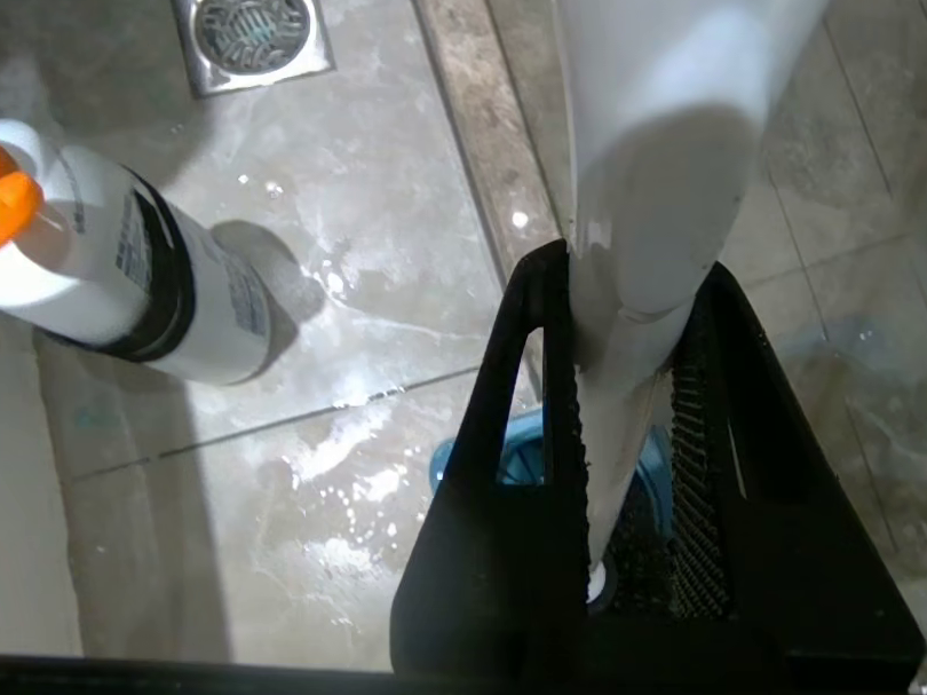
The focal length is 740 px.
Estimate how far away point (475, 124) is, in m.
0.48
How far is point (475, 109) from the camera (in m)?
0.48
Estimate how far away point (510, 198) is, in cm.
47.6
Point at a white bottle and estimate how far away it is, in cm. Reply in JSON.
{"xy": [72, 250], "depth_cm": 26.7}
